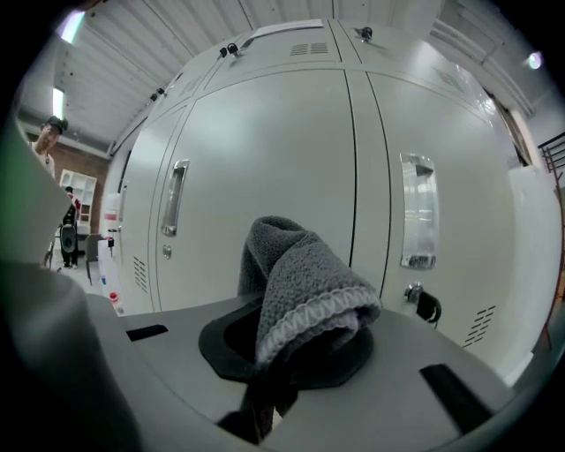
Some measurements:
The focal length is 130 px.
The spot at pixel 171,298 or the spot at pixel 222,284: which one is nearer the camera? the spot at pixel 222,284
Compute the depth of the spot at pixel 178,295 in camera coordinates. Somewhere near 0.139 meters.
Say which is nearer to the lens: the spot at pixel 333,108 or the spot at pixel 176,249. It looks like the spot at pixel 333,108 is nearer.
